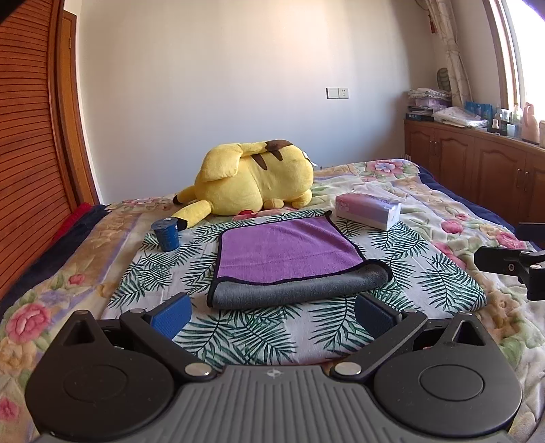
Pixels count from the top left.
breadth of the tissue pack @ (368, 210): 0.077 metres
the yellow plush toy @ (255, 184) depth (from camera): 0.779 metres
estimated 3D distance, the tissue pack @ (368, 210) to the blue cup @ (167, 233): 0.486 metres
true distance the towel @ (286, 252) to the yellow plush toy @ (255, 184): 0.333 metres
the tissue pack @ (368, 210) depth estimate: 0.590 metres
